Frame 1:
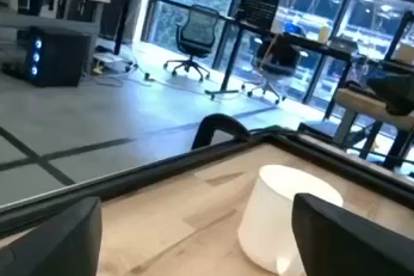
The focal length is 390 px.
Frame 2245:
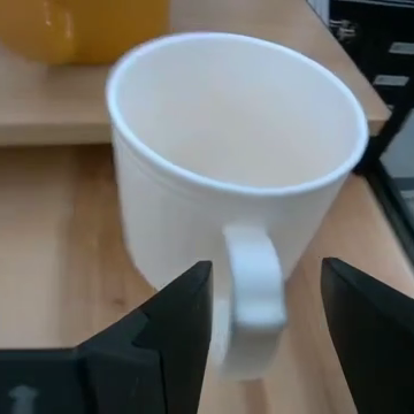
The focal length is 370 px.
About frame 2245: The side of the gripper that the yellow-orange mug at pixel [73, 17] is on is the left.
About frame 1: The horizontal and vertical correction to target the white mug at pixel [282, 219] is 10.5 cm to the right and 13.6 cm down.
